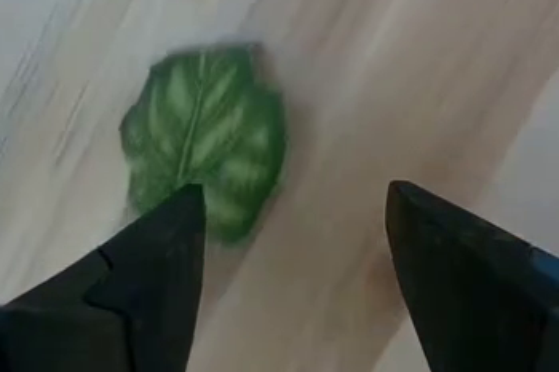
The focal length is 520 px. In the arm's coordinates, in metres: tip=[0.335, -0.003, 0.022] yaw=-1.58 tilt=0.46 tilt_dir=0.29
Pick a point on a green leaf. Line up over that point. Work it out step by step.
Green leaf: pixel (206, 138)
Going straight down, the gripper lands at: (302, 197)
Gap right in the image ≈ -0.023 m
Gap up in the image ≈ 0.016 m
Image right, in the arm's axes = (cos(yaw), sin(yaw)) = (cos(-1.58), sin(-1.58)) = (-0.009, -1.000)
Image up, in the arm's axes = (-sin(yaw), cos(yaw)) = (1.000, -0.009)
Move = gap right × image right + gap up × image up = -0.023 × (-0.009, -1.000) + 0.016 × (1.000, -0.009) = (0.016, 0.023) m
Goal = tip + move = (0.335, -0.003) + (0.016, 0.023) = (0.351, 0.020) m
Distance to move = √(0.016² + 0.023²) = 0.028 m
Already lined up (within 0.02 m)? 0.028 ≥ 0.02, so no
